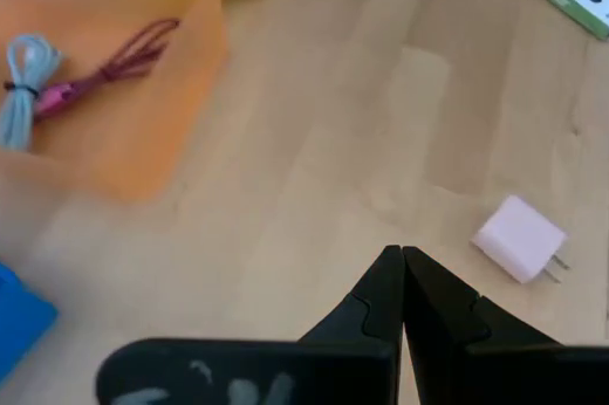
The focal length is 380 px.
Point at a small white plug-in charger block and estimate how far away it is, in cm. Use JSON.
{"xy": [518, 239], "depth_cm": 23.7}
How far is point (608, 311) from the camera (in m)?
0.246
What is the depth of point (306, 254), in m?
0.251
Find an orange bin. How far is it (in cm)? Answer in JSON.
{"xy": [101, 142], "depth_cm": 28.2}
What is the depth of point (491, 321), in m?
0.064
